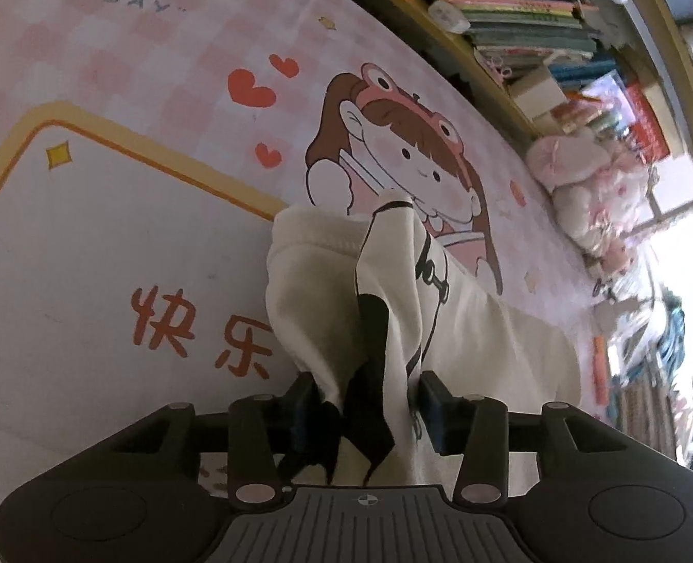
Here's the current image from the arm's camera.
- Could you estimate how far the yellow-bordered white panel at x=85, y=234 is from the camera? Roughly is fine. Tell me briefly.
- Somewhere near 13 centimeters.
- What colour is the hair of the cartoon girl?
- The cartoon girl's hair is brown.
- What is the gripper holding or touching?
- The gripper is pinching a piece of cream fabric with black markings.
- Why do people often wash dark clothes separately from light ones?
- They do it so that dye from the dark clothes doesn't stain the light ones.
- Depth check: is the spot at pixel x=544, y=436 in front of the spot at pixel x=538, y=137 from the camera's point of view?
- yes
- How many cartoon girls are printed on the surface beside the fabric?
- Just one.
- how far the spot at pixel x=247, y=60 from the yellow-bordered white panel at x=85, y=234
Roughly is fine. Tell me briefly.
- roughly 16 centimeters
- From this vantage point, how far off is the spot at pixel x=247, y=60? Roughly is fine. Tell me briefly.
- Close to 22 centimeters.
